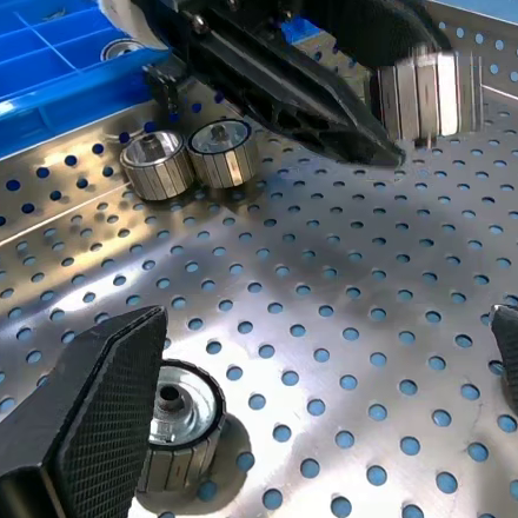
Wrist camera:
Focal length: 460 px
greater camera distance (the metal roller at (x=223, y=148), the perforated steel tray at (x=332, y=290)): The metal roller.
the metal roller at (x=223, y=148) width, estimated: 3.4 centimeters.
true distance the metal roller at (x=223, y=148) to the perforated steel tray at (x=332, y=290): 9.7 centimeters.
